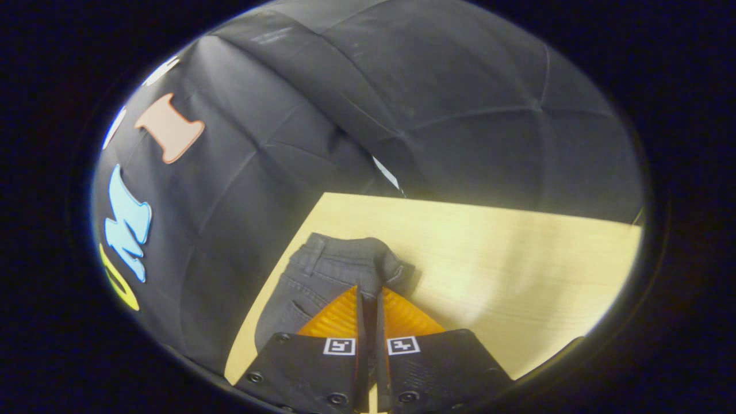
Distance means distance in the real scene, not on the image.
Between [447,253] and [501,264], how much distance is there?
6.2 centimetres

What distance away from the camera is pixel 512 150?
0.299 metres

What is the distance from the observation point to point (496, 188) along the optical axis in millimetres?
417

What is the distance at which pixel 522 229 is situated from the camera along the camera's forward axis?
0.141 m

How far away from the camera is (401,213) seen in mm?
266

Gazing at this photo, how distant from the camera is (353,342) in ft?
0.215

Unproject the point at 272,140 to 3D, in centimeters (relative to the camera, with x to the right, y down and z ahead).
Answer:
(-29.6, -24.7, 46.9)

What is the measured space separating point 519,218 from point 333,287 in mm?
206

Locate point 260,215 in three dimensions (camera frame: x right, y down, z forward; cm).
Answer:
(-32.2, 1.3, 48.1)

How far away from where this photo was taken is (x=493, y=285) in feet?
0.426

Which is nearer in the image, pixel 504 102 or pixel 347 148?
pixel 504 102

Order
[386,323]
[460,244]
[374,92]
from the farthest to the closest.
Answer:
1. [374,92]
2. [460,244]
3. [386,323]

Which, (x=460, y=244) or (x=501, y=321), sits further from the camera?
(x=460, y=244)

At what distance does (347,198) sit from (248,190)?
31.4 centimetres

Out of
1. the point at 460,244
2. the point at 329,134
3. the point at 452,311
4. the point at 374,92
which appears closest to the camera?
the point at 452,311

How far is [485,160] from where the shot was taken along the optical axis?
0.368m

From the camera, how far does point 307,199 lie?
0.570 m

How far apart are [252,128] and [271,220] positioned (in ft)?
1.088

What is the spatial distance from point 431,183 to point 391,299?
48.6 centimetres

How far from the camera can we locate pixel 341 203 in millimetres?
387

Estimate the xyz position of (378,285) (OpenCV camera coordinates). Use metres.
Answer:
(0.007, 0.067, 0.136)

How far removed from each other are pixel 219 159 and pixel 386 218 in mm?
500

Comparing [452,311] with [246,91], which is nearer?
[452,311]
